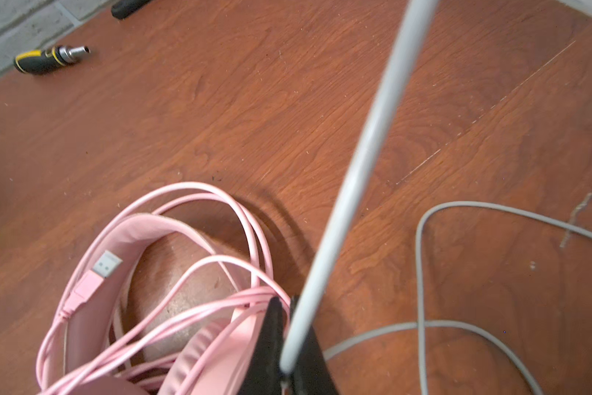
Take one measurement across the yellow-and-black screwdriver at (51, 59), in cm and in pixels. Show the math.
Real size ≈ 11.5 cm
Opposite edges: (15, 66), (89, 52)
Size in the image = sqrt((89 - 15)^2 + (66 - 52)^2) = 75 px
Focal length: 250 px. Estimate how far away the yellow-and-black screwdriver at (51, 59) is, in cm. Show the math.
Depth = focal length * real size / size in the image = 250 * 11.5 / 75 = 38.3 cm
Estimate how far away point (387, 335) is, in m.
0.188
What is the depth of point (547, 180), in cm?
20.6
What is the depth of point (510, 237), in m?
0.196
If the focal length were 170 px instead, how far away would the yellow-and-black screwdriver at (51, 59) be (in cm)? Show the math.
Depth = focal length * real size / size in the image = 170 * 11.5 / 75 = 26.1 cm
